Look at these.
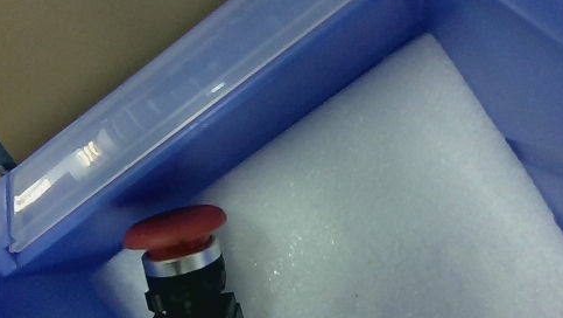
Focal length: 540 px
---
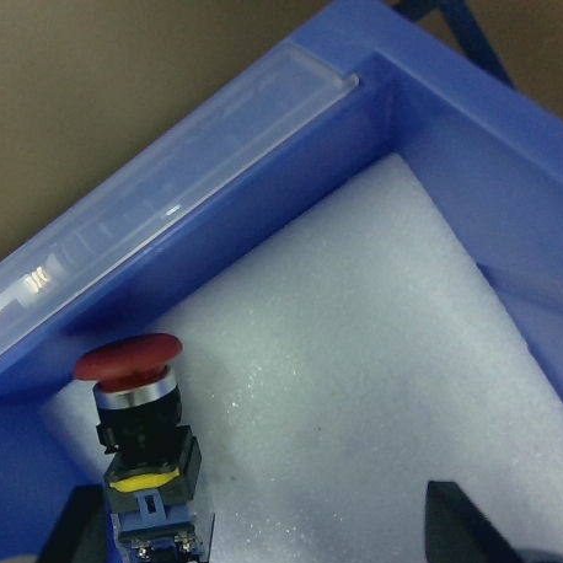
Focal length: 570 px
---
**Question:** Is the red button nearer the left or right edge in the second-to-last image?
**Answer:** left

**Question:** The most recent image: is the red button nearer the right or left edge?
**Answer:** left

